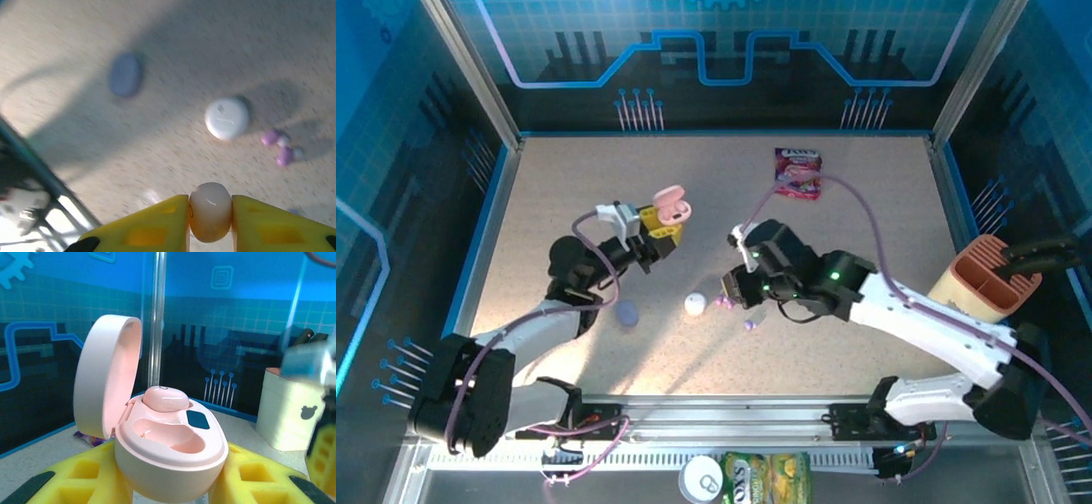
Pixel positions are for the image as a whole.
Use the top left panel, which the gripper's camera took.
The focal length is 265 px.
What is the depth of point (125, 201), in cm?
32.2
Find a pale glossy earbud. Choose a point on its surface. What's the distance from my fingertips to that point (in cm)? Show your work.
Where the fingertips would meet: at (211, 209), depth ≈ 9.3 cm
Pale glossy earbud: at (211, 210), depth ≈ 8.3 cm
Forward = object depth − fingertip depth = 8.3 − 9.3 = -1.0 cm
Right of the fingertips ≈ 0.0 cm
Down from the fingertips ≈ -0.3 cm
Total distance = √(forward² + right² + down²) = √((-1.0)² + 0.0² + (-0.3)²) = 1.0 cm
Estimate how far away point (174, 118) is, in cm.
33.1
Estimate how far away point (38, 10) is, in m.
0.457
